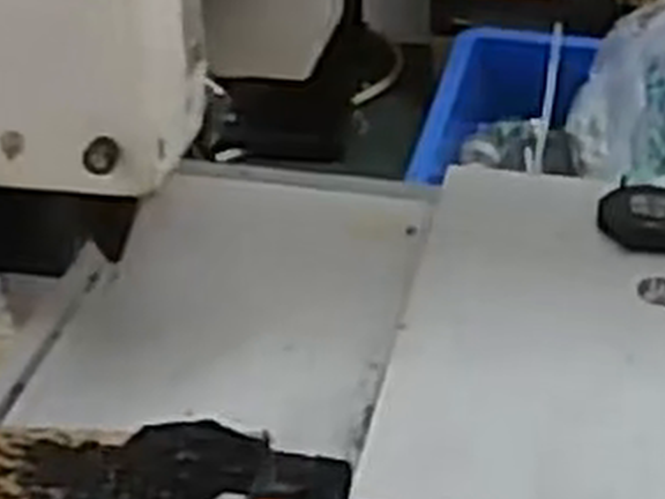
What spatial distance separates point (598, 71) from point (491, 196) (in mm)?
304

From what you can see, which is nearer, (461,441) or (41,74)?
(41,74)

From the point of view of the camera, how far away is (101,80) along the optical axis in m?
0.37

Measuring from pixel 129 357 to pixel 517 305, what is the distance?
0.17 meters

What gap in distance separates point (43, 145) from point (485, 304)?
241mm

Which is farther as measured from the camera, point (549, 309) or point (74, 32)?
point (549, 309)

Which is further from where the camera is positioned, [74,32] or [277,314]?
[277,314]

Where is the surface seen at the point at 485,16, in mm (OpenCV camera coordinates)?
(118, -179, 1031)

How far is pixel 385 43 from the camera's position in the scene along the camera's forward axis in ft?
3.87

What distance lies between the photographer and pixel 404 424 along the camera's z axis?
1.680ft

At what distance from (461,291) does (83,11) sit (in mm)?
263

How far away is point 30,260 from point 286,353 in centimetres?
13.2

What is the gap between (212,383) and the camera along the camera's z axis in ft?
1.89

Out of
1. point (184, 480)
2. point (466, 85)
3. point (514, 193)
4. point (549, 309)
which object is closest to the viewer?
point (184, 480)

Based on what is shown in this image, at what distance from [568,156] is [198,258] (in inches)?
13.22

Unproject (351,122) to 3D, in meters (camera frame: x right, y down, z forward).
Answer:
(0.016, -0.100, 1.065)

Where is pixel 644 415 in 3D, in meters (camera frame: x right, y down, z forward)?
(0.122, 0.065, 0.517)

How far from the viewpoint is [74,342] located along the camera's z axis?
603mm

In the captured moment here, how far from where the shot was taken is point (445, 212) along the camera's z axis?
2.098 ft

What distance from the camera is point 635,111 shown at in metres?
0.91

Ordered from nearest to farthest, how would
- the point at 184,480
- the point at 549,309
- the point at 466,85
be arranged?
the point at 184,480
the point at 549,309
the point at 466,85

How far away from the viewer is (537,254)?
60.5 cm

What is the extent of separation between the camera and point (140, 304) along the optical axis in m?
0.63
